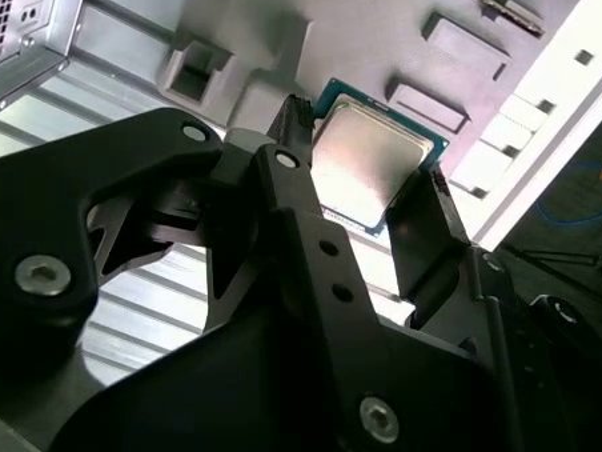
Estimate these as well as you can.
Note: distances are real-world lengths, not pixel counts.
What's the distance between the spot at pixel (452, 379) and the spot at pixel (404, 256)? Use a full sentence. The real-world distance between the spot at pixel (452, 379) and the spot at pixel (404, 256) is approximately 65 millimetres.
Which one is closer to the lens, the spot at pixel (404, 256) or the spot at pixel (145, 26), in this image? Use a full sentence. The spot at pixel (404, 256) and the spot at pixel (145, 26) differ in depth, and the closer of them is the spot at pixel (404, 256).
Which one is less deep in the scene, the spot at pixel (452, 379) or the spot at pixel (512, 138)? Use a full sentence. Of the two, the spot at pixel (452, 379) and the spot at pixel (512, 138), the one nearest the camera is the spot at pixel (452, 379).
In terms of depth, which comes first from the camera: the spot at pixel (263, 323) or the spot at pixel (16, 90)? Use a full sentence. Of the spot at pixel (263, 323) and the spot at pixel (16, 90), the lower depth value goes to the spot at pixel (263, 323).
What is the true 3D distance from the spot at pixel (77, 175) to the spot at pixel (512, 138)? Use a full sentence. From the spot at pixel (77, 175) to the spot at pixel (512, 138) it is 351 millimetres.
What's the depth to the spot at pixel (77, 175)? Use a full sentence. The image puts the spot at pixel (77, 175) at a depth of 84 millimetres.
